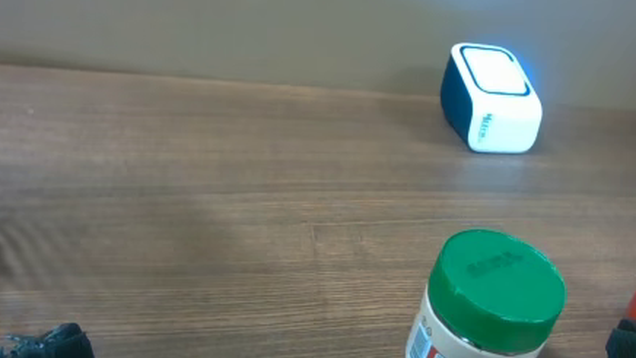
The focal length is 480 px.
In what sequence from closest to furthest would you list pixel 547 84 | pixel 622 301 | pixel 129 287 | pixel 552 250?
pixel 129 287 → pixel 622 301 → pixel 552 250 → pixel 547 84

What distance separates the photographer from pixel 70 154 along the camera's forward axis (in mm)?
428

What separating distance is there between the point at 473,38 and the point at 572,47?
15.3 centimetres

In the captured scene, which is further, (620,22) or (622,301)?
(620,22)

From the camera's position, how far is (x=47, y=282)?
308 mm

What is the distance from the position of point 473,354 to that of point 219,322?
15.3 centimetres

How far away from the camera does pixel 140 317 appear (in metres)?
0.29

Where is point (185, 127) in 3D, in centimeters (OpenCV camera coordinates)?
(-13.1, -5.1, 48.9)

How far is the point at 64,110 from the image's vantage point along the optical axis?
49.0 cm

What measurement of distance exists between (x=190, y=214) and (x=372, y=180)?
0.17m

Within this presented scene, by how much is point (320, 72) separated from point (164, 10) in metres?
0.19

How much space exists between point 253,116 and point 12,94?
0.785 ft

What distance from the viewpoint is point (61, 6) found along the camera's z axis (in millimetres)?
541

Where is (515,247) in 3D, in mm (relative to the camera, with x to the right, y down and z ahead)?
(109, 38, 252)

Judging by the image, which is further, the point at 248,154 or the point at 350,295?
the point at 248,154

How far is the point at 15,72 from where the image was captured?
1.792 ft

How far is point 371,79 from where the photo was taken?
24.69 inches

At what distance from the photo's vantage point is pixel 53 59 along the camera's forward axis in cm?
57.2

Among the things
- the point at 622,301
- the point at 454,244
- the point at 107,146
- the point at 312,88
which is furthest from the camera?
the point at 312,88

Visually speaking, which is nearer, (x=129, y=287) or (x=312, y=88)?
(x=129, y=287)

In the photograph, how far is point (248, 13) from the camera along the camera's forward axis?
565 millimetres

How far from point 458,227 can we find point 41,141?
1.231 feet

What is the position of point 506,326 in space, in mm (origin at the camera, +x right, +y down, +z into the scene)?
(88, 69, 213)
